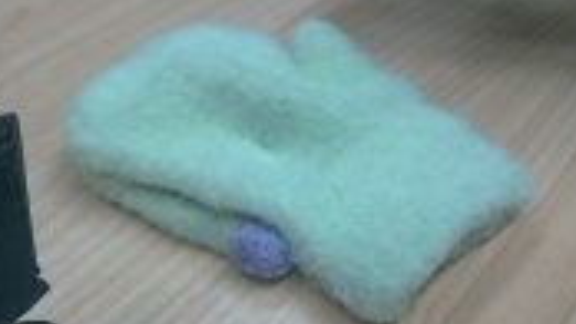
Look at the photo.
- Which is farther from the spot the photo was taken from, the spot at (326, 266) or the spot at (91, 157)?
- The spot at (91, 157)
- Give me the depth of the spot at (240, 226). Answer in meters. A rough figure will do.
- 0.17m
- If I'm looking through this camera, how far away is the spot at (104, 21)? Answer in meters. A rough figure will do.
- 0.28m
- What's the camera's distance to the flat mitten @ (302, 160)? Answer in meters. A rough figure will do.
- 0.18m
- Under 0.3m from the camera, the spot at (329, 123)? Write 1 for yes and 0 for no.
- 1
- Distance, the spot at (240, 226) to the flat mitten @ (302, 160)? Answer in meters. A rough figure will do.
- 0.02m
